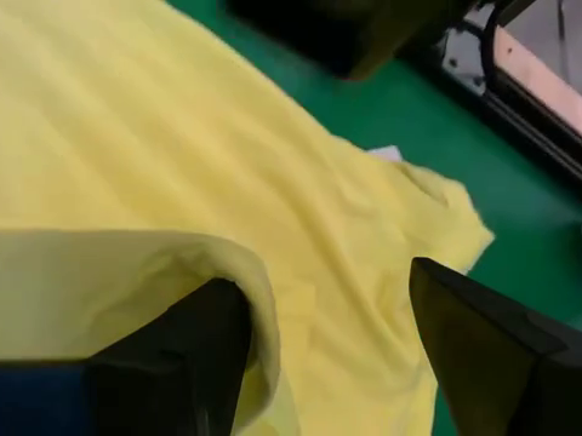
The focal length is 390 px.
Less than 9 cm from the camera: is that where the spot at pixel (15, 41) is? No
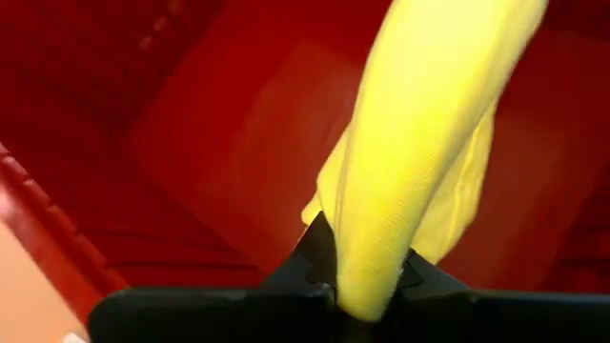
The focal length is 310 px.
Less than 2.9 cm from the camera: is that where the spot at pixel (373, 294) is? No
